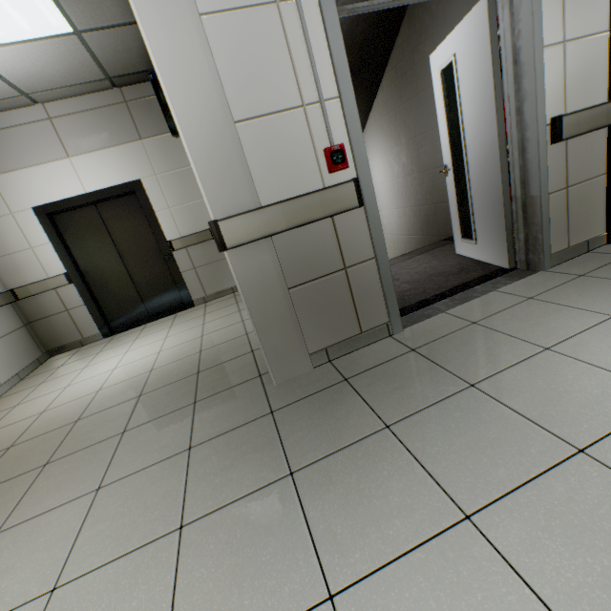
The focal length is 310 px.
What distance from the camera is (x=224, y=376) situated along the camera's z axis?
247 centimetres

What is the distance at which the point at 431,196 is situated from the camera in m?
4.69

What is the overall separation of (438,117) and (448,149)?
0.35 metres

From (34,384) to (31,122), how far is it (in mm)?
3471

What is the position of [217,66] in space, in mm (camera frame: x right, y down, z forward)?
(-469, -1270, 1622)

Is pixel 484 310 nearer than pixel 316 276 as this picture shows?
No

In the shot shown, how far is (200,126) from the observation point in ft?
5.38

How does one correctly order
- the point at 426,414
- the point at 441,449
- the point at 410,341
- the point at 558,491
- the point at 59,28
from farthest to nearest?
the point at 59,28, the point at 410,341, the point at 426,414, the point at 441,449, the point at 558,491

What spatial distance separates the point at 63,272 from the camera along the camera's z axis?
15.1 ft

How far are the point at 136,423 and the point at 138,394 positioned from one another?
49 centimetres

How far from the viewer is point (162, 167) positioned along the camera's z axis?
466 centimetres

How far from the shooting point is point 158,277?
5102mm

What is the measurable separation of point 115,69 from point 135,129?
737 millimetres

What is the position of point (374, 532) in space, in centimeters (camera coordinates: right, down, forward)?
(24, 78, 105)

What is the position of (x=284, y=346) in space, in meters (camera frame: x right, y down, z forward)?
(-0.14, 0.27, 2.07)

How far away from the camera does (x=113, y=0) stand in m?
2.82

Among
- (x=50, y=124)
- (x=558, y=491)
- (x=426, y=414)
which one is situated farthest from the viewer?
(x=50, y=124)

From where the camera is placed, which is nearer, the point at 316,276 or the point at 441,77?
the point at 316,276

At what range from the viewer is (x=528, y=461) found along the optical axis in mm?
1124

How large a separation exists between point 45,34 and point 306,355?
4008 millimetres

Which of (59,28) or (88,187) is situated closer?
(59,28)

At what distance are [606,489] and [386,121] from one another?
5.47 metres

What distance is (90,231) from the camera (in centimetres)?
468
